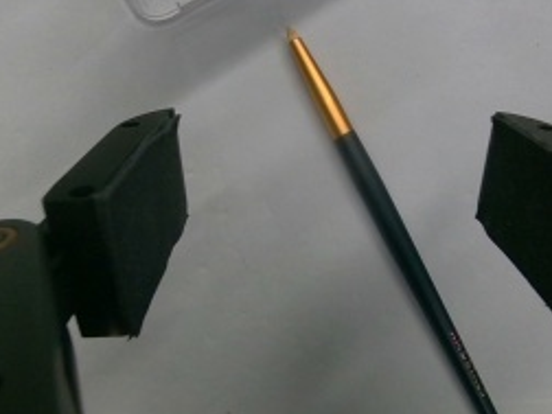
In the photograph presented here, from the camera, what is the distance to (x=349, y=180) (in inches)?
6.10

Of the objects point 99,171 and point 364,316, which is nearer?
point 99,171

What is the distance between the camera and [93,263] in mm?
78

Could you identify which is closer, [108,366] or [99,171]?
[99,171]

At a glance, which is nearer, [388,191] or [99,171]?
[99,171]

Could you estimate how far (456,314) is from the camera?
155 mm

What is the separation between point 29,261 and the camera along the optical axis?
2.78 inches

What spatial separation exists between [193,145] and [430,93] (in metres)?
0.08

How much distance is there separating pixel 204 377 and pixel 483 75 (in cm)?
13.6

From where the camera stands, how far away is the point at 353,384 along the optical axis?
0.15m

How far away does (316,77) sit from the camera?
0.15 metres

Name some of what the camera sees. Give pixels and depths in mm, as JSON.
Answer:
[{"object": "thin paintbrush", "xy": [395, 226], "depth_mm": 152}]

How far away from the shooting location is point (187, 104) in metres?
0.15

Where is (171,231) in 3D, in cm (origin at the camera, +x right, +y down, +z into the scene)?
(-2.3, 0.5, 10.7)

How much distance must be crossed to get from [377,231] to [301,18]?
2.97 inches

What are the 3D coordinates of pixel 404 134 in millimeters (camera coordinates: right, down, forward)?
(43, -24, 157)

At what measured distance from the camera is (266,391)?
149 millimetres

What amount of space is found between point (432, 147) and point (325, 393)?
0.286 ft
